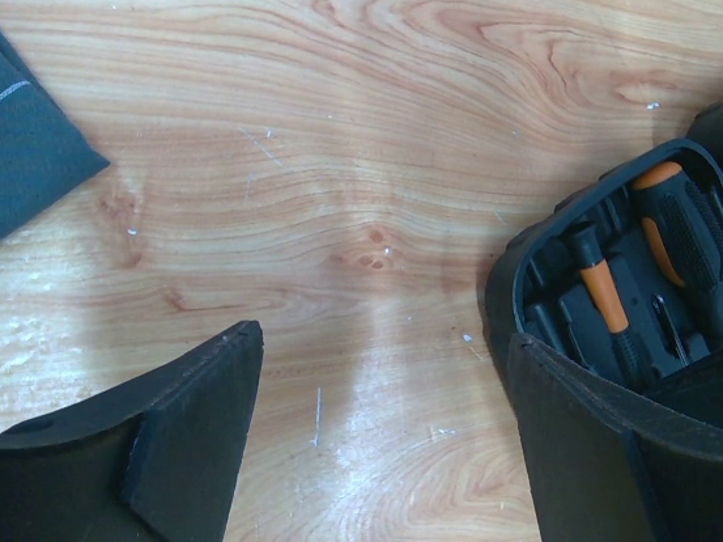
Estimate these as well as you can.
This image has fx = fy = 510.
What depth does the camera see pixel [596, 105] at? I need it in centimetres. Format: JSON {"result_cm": 25.1}
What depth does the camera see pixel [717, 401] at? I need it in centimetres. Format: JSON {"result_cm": 17.7}
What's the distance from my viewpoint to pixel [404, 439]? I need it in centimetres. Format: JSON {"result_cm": 20.2}
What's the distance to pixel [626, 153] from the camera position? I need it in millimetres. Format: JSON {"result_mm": 257}
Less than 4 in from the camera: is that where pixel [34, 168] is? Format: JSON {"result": false}
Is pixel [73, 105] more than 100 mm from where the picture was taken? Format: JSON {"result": true}
